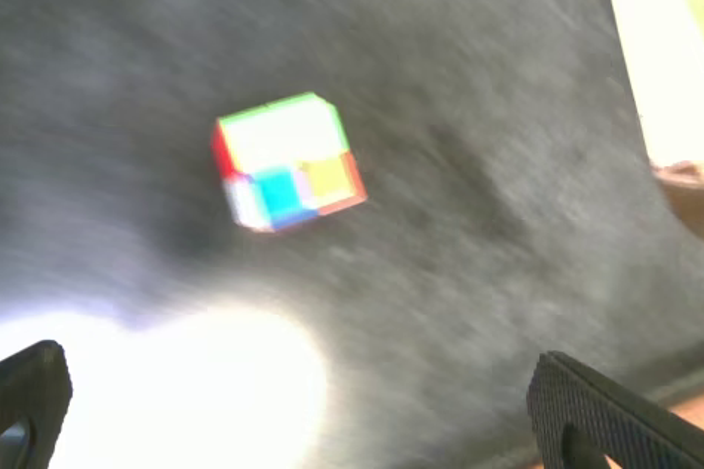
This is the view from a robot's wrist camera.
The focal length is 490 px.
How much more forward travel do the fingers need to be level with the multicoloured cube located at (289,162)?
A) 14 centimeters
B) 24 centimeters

A

